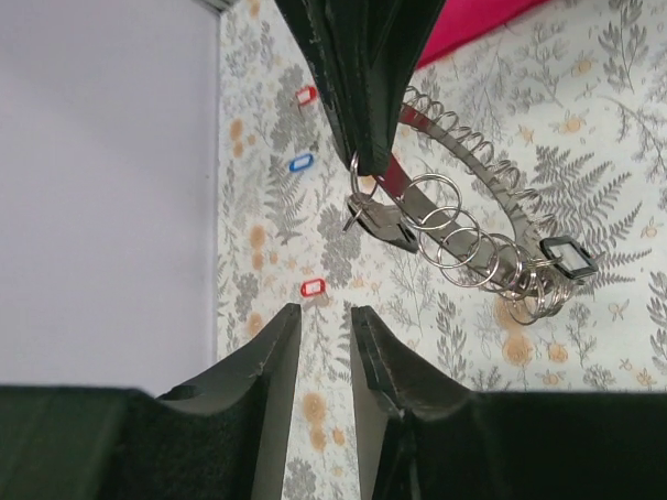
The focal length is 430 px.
From the camera's point of view, which is nearer: the spot at pixel (662, 112) or the spot at pixel (195, 121)?
Answer:
Looking at the spot at pixel (662, 112) and the spot at pixel (195, 121), the camera sits closer to the spot at pixel (662, 112).
From the viewpoint of this shot, is the spot at pixel (178, 105) under 2 metres away? Return a boolean.
Answer:
True
Looking at this photo, what's the depth of the spot at pixel (1, 85)?
Answer:
The distance between the camera and the spot at pixel (1, 85) comes out to 0.589 metres.
I'd like the distance from the camera to the spot at pixel (2, 281).
Answer:
The distance between the lens and the spot at pixel (2, 281) is 0.561 metres.
How much further from the camera does the spot at pixel (296, 176) appear to be than the spot at pixel (132, 435)?
Answer:
The depth offset of the spot at pixel (296, 176) relative to the spot at pixel (132, 435) is 0.637 metres.
Could you work out the distance between the spot at pixel (662, 112) and the spot at pixel (195, 121)?
Answer:
The Euclidean distance from the spot at pixel (662, 112) to the spot at pixel (195, 121) measures 0.727 metres.
